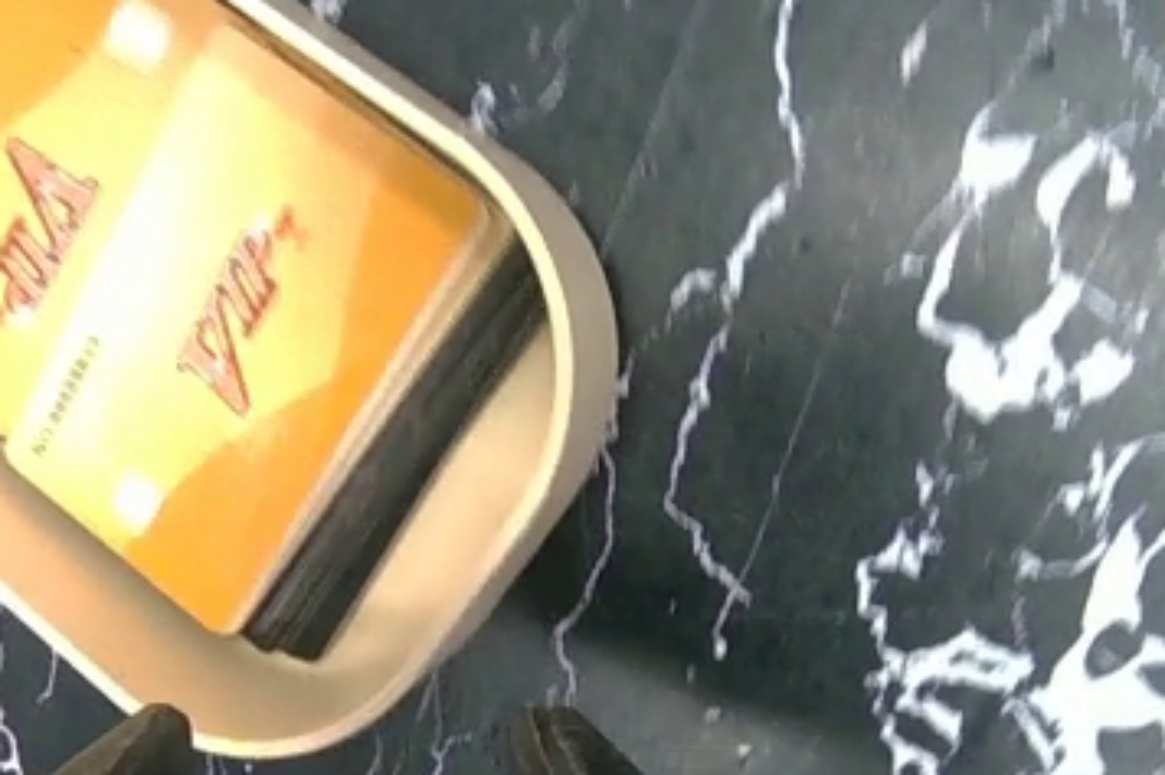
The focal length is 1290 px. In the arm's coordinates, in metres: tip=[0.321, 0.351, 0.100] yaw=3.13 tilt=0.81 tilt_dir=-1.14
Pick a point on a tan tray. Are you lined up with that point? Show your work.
Tan tray: pixel (276, 701)
Going straight down, the gripper lands at: (547, 606)
Error right in the picture ≈ -0.035 m
Error up in the picture ≈ -0.013 m
Picture right, in the arm's axes = (cos(yaw), sin(yaw)) = (cos(3.13), sin(3.13)) = (-1.000, 0.012)
Picture up, in the arm's axes = (-sin(yaw), cos(yaw)) = (-0.012, -1.000)
Move = error right * picture right + error up * picture up = -0.035 * (-1.000, 0.012) + (-0.013) * (-0.012, -1.000) = (0.035, 0.013) m
New position = tip + move = (0.321, 0.351) + (0.035, 0.013) = (0.356, 0.364) m
Length of the move = sqrt(0.035^2 + 0.013^2) = 0.037 m
Lined up (within 0.02 m)? 0.037 >= 0.02, so no
